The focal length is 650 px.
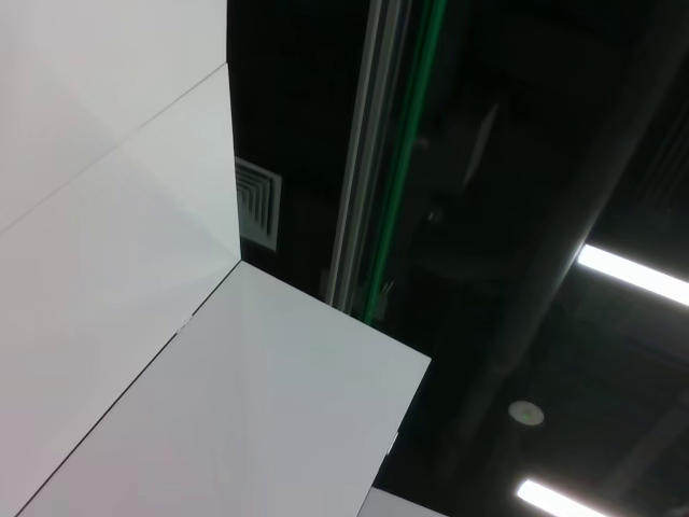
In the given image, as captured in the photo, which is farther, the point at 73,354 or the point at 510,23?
the point at 510,23

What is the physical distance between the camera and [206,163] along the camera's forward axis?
3.128 feet

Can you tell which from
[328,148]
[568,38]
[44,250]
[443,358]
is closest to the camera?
[44,250]

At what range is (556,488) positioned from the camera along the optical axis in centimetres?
370.2

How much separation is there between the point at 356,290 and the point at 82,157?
7.707 feet

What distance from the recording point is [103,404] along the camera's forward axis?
0.934 metres

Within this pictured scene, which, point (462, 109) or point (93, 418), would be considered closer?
point (93, 418)

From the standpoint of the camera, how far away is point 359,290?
3.015 meters

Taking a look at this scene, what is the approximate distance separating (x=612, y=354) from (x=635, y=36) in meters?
1.465

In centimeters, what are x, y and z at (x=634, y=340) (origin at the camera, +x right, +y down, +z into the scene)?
(125.9, 33.3, 280.6)

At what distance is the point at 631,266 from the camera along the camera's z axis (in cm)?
254.1

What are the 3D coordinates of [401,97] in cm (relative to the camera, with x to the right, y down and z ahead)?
(23.6, -61.4, 244.1)

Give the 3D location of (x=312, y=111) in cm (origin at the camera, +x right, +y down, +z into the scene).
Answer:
(-9.9, -60.2, 261.3)

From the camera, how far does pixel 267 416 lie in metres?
1.003

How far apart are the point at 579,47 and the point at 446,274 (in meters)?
1.175

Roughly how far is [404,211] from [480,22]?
34.54 inches

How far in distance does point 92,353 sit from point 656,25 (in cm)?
185.0

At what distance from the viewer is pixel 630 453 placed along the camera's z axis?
129.70 inches

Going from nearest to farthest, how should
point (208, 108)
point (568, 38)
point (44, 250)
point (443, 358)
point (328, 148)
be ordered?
point (44, 250)
point (208, 108)
point (568, 38)
point (328, 148)
point (443, 358)

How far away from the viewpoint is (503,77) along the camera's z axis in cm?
225.3

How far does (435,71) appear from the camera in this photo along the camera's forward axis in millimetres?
2341

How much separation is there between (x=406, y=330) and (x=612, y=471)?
4.269ft
